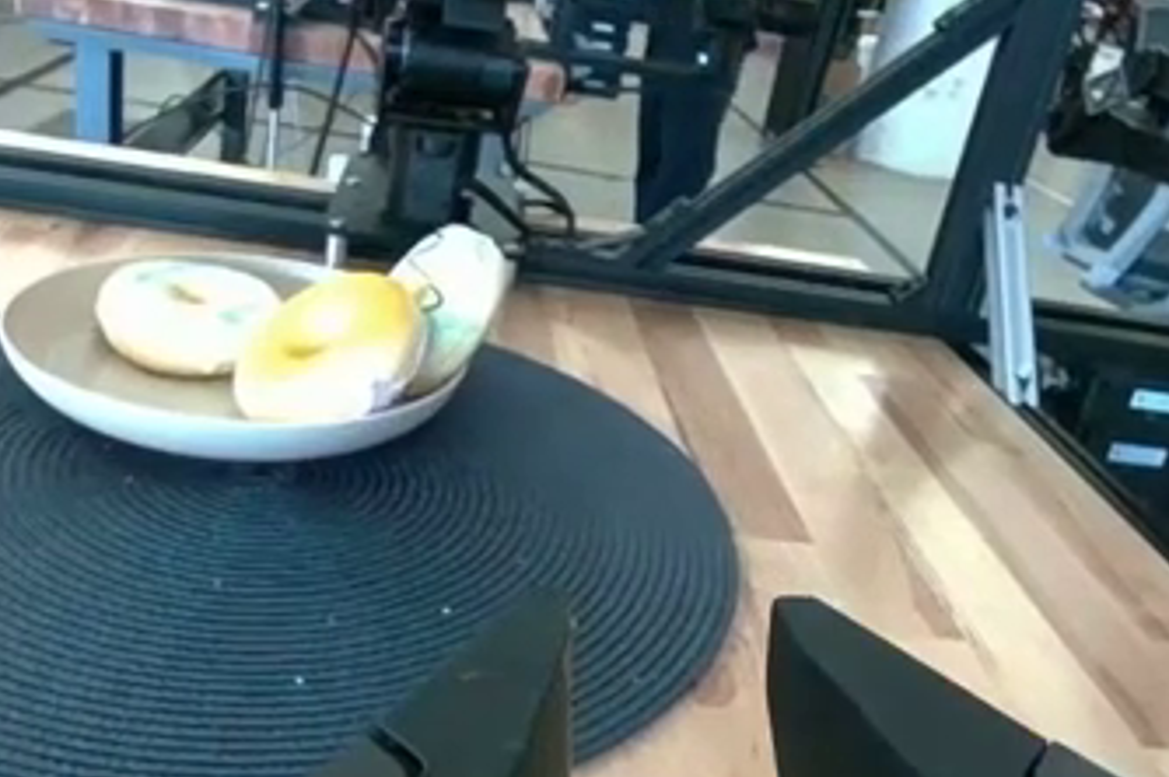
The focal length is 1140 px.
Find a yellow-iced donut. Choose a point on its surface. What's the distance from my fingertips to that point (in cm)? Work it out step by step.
Where the fingertips would meet: pixel (694, 654), depth ≈ 11.0 cm
Yellow-iced donut: pixel (327, 362), depth ≈ 48.9 cm
Forward = object depth - fingertip depth = 48.9 - 11.0 = 37.9 cm
Right of the fingertips ≈ -12.3 cm
Down from the fingertips ≈ -6.0 cm
Total distance = √(forward² + right² + down²) = √(37.9² + (-12.3)² + (-6.0)²) = 40.3 cm
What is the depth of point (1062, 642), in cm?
48.1
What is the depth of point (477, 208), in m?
0.794
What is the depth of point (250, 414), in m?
0.489
